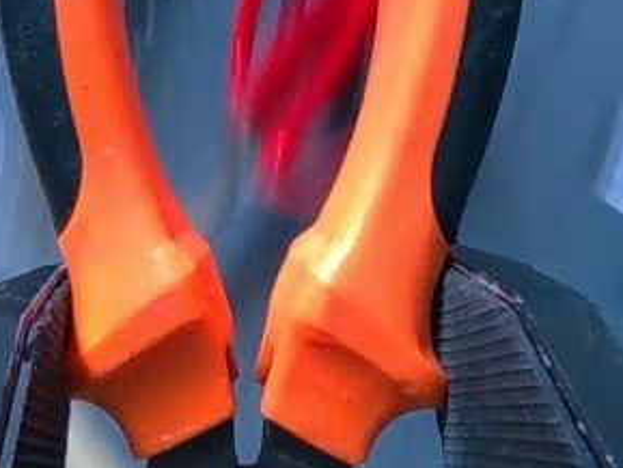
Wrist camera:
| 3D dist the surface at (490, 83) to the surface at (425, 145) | 0.009 m |
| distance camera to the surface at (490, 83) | 0.093 m |
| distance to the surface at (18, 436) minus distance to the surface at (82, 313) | -0.020 m |
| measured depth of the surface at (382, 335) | 0.092 m |
